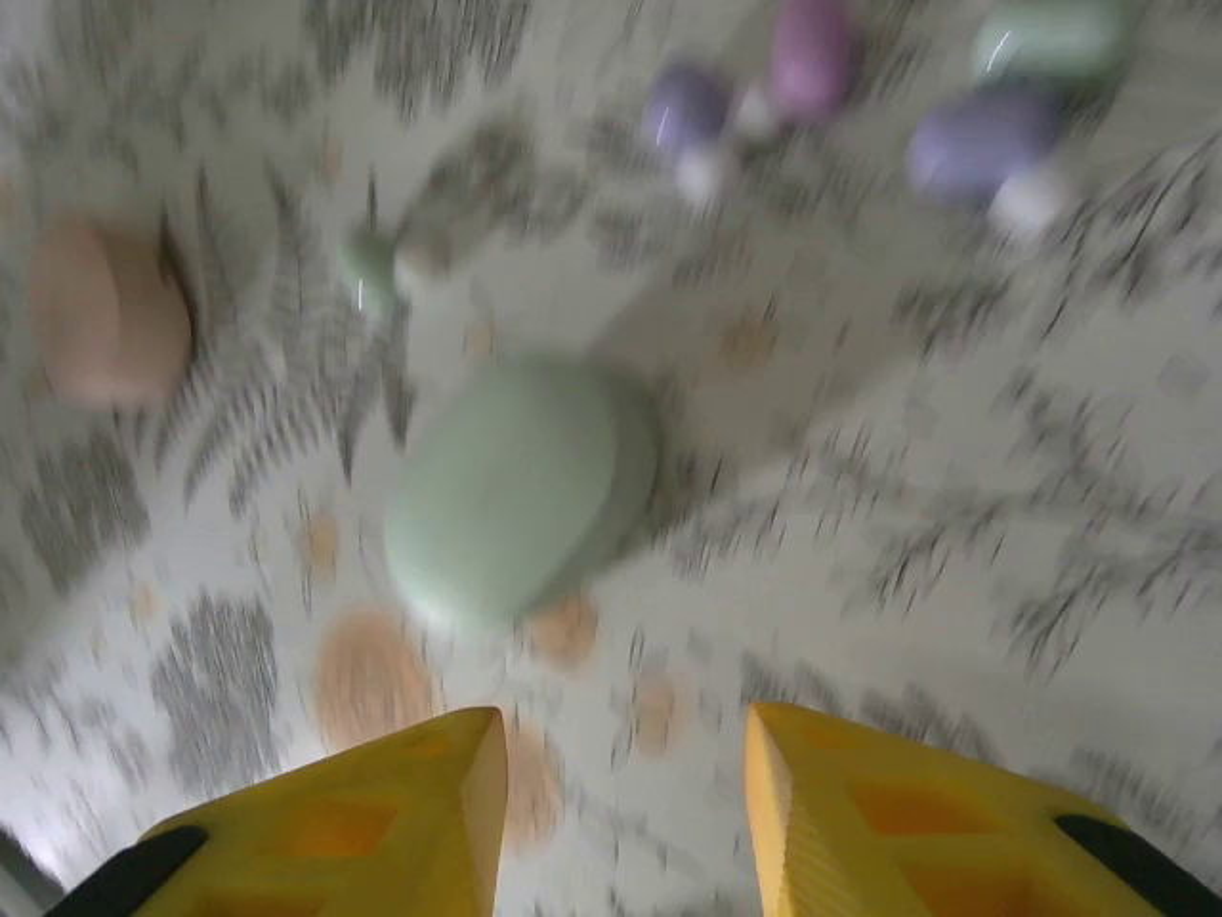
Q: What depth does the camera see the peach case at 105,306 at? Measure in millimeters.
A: 200 millimeters
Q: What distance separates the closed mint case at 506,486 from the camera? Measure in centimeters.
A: 13.4 centimeters
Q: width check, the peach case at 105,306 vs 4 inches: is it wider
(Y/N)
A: N
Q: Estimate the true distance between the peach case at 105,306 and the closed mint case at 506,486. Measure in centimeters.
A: 14.4 centimeters
